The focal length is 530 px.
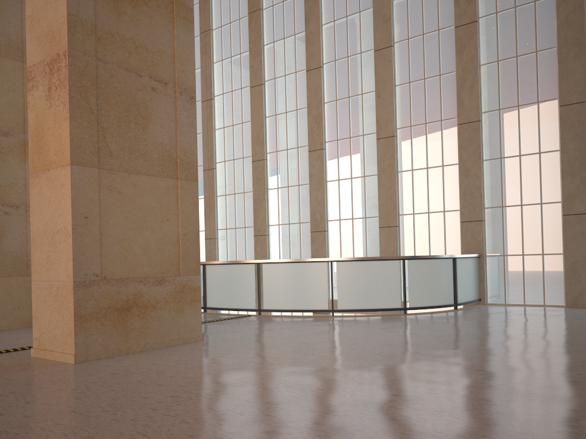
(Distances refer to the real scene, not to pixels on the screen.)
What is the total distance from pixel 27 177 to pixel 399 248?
42.9ft

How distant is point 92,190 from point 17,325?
24.3 ft

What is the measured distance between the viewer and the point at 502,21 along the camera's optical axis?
18598 millimetres

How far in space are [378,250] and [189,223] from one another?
11118 mm

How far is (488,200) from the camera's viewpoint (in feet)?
60.7

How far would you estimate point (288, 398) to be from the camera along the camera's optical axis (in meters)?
6.42

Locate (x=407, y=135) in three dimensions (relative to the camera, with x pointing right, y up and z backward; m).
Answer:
(4.38, 3.22, -20.51)

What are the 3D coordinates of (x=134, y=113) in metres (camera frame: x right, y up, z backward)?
(-3.14, 2.10, -10.63)

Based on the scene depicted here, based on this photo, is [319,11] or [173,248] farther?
[319,11]

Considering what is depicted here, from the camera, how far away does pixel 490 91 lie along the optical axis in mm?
18696

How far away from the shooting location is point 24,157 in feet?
50.6

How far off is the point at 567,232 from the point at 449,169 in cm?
462

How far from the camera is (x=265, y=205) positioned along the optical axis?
24444 mm

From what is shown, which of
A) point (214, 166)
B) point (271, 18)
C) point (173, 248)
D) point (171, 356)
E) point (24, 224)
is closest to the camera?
point (171, 356)

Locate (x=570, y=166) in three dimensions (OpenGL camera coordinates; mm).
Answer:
(8799, 1682, -16879)

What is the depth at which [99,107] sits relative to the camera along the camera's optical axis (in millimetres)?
10001

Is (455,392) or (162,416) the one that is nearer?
(162,416)

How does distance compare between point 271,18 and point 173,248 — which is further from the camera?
point 271,18

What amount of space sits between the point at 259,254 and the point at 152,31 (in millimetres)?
14541

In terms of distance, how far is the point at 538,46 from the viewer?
58.5 ft

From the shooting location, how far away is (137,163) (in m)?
10.6

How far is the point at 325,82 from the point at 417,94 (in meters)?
4.37

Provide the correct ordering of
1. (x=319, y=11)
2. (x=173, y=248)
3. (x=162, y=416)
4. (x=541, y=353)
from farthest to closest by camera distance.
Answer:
(x=319, y=11) → (x=173, y=248) → (x=541, y=353) → (x=162, y=416)
